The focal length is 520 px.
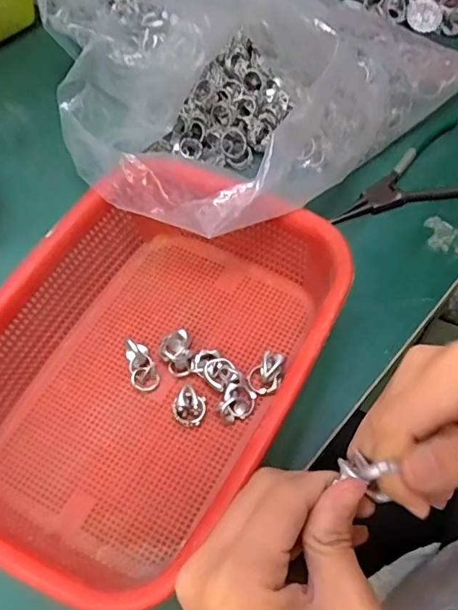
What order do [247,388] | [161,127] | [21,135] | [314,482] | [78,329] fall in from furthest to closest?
[21,135]
[161,127]
[78,329]
[247,388]
[314,482]

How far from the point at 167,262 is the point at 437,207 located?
24.1 cm

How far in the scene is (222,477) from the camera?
1.171ft

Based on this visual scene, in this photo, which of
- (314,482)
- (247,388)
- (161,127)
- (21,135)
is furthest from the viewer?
(21,135)

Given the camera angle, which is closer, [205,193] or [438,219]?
[205,193]

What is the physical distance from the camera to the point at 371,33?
521 mm

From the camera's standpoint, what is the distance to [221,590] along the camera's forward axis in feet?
0.504

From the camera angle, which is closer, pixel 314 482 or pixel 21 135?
pixel 314 482

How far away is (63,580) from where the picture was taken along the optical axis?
0.266 m

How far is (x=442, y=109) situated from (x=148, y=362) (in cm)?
37.2

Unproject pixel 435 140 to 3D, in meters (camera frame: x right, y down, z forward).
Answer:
(0.196, -0.154, 0.506)

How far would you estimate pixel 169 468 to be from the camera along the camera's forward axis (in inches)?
14.45

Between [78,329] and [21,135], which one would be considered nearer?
[78,329]

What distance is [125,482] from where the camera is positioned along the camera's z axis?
36.2 cm

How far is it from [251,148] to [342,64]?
0.370 feet

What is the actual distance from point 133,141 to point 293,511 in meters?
0.375

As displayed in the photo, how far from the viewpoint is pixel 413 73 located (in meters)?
0.522

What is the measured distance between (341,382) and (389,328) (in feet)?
0.193

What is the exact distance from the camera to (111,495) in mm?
357

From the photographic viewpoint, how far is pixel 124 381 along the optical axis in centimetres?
39.7

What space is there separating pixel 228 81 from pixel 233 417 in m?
0.325

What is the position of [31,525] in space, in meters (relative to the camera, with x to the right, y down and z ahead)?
(-0.132, 0.148, 0.344)

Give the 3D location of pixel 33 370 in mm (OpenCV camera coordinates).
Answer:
(-150, 52, 411)
